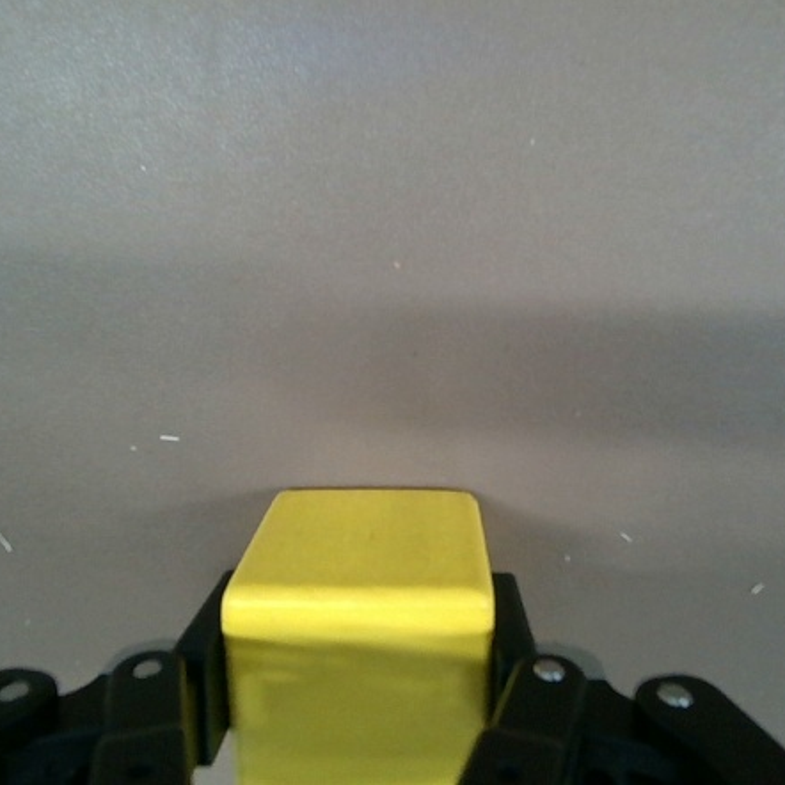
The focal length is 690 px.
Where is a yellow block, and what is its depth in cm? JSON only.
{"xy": [356, 611], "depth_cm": 12.3}
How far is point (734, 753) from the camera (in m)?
0.094
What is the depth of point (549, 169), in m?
0.154
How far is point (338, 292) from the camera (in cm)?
16.1
